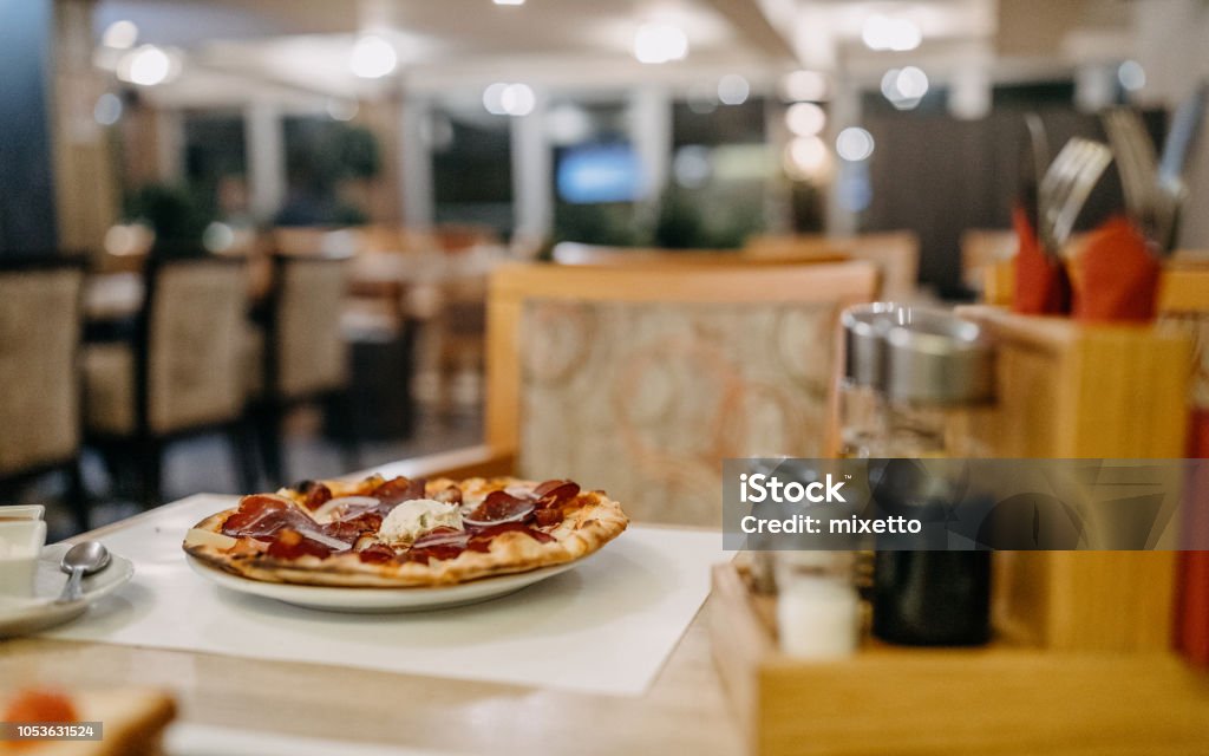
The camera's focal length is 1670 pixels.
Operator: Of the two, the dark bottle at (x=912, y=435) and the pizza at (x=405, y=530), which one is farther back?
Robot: The pizza
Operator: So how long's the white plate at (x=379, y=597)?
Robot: Roughly 236 mm
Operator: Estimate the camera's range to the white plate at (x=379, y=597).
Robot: Roughly 1004 mm
